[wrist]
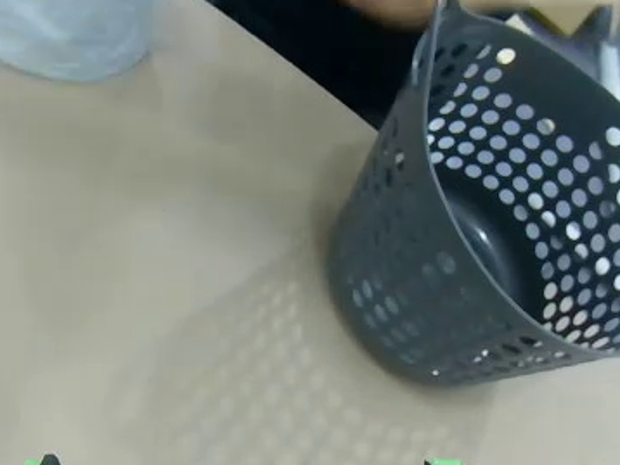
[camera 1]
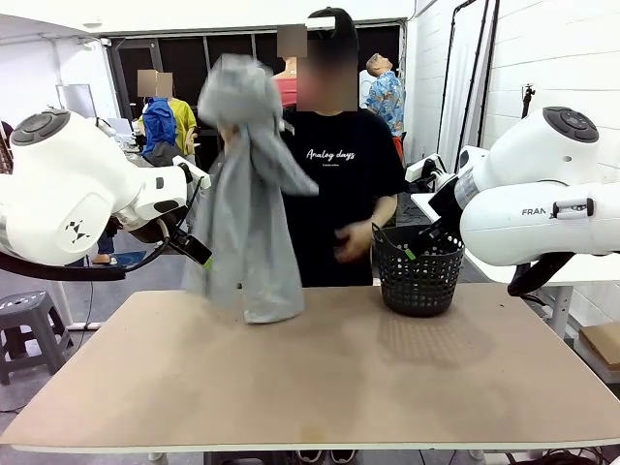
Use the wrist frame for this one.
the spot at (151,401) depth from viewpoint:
16.6 inches
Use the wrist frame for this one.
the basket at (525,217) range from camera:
21.7 inches
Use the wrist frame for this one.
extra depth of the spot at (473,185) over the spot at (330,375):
3.7 inches
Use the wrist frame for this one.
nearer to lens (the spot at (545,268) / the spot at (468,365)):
the spot at (468,365)
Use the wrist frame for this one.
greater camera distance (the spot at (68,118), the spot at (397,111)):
the spot at (68,118)
